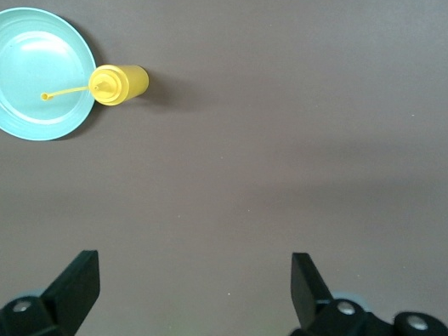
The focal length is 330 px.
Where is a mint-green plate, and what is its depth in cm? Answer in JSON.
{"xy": [25, 53], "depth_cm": 50.6}
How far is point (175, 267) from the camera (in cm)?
59.6
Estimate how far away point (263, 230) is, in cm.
58.0
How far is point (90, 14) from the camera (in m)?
0.50
